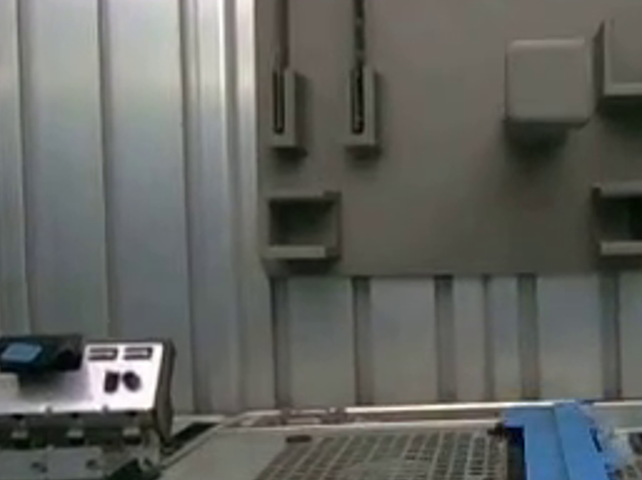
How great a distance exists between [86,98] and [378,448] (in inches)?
9.31

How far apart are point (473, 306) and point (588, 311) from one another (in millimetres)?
55

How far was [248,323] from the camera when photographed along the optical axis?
1.617 ft

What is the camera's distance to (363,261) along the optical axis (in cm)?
47.5

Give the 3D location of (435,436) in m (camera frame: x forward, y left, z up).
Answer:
(0.394, -0.046, -0.079)

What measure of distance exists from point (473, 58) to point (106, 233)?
0.197 metres

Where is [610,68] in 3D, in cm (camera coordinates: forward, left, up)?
(42.2, -12.7, 7.6)

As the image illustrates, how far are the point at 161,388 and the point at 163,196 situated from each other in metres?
0.157

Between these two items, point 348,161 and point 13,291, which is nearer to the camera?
point 348,161

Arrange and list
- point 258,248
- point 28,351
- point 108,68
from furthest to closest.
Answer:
point 108,68 → point 258,248 → point 28,351

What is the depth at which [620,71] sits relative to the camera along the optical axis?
44.9 centimetres

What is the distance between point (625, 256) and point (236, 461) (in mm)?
203

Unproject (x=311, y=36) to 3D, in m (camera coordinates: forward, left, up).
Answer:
(0.476, 0.003, 0.096)

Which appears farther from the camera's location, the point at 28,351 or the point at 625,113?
the point at 625,113

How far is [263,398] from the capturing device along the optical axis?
490 mm

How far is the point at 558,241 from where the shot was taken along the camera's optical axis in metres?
0.458

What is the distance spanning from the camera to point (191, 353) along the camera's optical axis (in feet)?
1.636

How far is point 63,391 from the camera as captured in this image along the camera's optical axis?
36.8 centimetres

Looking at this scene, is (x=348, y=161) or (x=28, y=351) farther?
(x=348, y=161)

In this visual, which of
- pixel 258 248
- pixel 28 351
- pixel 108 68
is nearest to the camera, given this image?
pixel 28 351

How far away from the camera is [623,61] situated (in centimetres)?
44.9

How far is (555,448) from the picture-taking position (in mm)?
205

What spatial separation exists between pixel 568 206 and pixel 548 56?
147 mm
